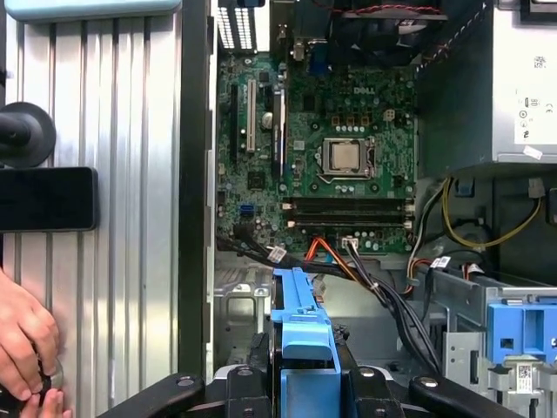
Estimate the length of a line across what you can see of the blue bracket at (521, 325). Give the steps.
True span ≈ 4.1 cm
Endpoints: (521, 305), (521, 354)
Span in the image = 354 - 305 = 49 px
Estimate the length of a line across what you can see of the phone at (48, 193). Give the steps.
True span ≈ 7.7 cm
Endpoints: (48, 168), (49, 231)
Span in the image = √((49 - 48)² + (231 - 168)²) = 63 px
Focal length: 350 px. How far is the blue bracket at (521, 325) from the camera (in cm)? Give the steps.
Depth = focal length × true span / span in the image = 350 × 4.1 / 49 = 29.3 cm
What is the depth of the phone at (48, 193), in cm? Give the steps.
Depth = focal length × true span / span in the image = 350 × 7.7 / 63 = 42.8 cm
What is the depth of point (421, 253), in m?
0.434
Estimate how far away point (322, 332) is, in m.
0.128
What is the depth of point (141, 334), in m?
0.434
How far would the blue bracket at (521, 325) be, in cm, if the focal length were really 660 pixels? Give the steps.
Depth = focal length × true span / span in the image = 660 × 4.1 / 49 = 55.2 cm
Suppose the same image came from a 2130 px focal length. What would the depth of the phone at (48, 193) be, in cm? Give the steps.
Depth = focal length × true span / span in the image = 2130 × 7.7 / 63 = 260.3 cm
